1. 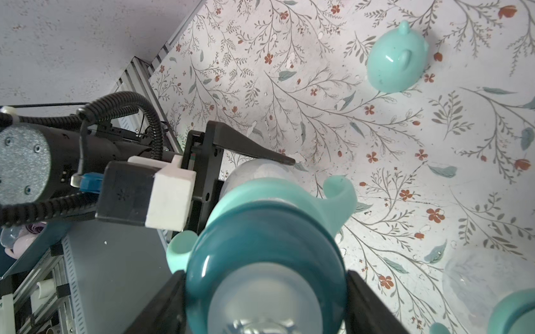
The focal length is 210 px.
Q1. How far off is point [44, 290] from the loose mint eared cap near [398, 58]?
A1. 98.3 cm

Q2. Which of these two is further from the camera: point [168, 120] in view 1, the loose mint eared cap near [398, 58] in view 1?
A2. point [168, 120] in view 1

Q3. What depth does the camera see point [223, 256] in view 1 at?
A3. 7.8 cm

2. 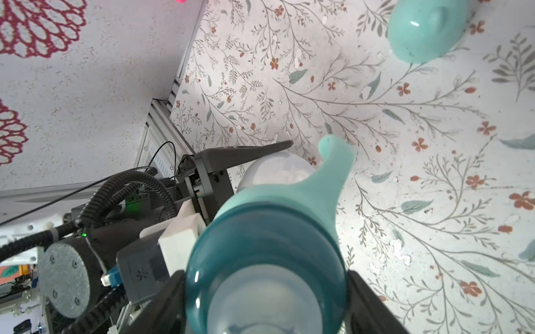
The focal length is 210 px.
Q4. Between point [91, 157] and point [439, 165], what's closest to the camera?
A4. point [439, 165]

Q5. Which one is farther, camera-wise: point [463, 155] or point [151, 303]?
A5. point [463, 155]

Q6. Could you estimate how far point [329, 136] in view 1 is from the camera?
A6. 31.9 cm

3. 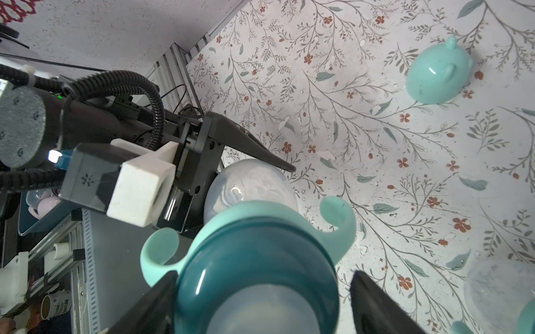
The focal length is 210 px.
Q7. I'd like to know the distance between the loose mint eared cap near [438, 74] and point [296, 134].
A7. 20.6 cm

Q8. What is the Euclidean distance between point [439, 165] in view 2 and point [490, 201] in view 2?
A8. 5.1 cm

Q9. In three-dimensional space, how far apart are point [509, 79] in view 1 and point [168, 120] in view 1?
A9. 55.2 cm

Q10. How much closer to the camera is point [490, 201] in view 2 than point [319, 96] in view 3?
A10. 16.5 cm

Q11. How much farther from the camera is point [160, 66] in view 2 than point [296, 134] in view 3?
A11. 17.7 cm

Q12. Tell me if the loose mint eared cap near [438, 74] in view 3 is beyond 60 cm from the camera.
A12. nope

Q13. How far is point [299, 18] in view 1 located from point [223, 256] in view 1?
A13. 39.7 cm

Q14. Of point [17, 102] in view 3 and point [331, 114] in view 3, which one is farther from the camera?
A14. point [331, 114] in view 3

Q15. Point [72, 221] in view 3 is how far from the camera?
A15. 63.8 cm

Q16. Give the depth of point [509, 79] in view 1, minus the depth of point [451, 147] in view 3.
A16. -4.2 cm

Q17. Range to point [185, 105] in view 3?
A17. 51.5 cm

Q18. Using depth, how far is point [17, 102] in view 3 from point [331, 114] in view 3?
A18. 35.8 cm

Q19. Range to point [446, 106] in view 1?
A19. 26.1 cm

